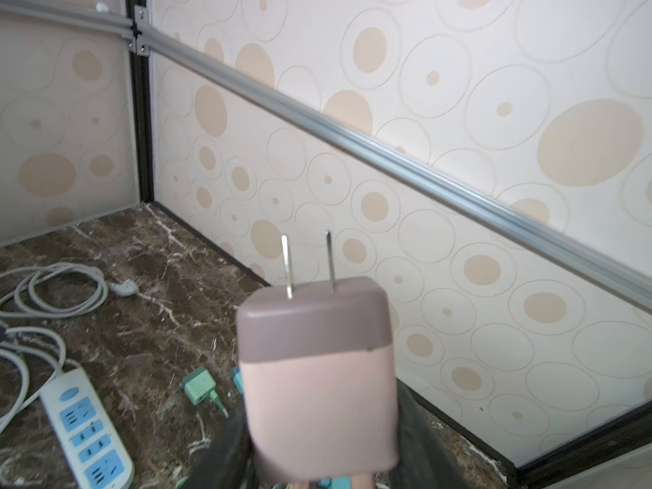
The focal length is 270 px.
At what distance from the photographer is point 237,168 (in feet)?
2.24

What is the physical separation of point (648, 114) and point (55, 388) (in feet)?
2.87

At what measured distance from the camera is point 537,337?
0.49 meters

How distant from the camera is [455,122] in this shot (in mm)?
430

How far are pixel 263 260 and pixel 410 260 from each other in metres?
0.40

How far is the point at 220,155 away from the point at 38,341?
484 millimetres

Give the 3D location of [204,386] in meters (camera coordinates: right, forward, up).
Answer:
(-0.212, 0.481, -0.232)

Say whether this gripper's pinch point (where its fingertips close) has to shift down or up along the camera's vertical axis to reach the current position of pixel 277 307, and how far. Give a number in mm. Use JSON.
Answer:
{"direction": "up", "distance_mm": 34}

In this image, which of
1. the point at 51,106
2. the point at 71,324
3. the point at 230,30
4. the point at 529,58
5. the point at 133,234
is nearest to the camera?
the point at 529,58

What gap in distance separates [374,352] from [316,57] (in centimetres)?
54.2

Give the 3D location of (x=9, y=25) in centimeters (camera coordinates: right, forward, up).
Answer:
(-56.4, 48.5, 36.6)

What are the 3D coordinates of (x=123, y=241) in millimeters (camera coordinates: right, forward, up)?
(-510, 691, 8)

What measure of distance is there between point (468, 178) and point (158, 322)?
0.64m

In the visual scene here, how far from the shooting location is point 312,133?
1.812 feet

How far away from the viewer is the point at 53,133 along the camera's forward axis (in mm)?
610

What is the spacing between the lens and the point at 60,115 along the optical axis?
1.989 ft

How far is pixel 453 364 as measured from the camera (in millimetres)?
599

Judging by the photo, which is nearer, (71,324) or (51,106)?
(71,324)

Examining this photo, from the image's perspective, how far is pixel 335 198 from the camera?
58.6 centimetres

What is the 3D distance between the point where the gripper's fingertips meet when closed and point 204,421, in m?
0.48

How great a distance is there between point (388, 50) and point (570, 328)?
0.52m

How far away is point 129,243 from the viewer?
0.69m

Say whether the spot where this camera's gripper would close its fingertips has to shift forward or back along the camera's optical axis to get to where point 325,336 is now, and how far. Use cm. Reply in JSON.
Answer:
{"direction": "back", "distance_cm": 2.3}

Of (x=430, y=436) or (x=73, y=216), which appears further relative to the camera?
(x=73, y=216)

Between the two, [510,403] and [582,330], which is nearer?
[582,330]

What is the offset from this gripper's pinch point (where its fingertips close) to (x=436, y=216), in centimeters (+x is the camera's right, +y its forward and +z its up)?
(20.2, 40.4, 9.8)

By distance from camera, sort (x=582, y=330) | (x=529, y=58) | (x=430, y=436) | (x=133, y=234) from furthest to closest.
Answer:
(x=133, y=234) > (x=582, y=330) > (x=529, y=58) > (x=430, y=436)
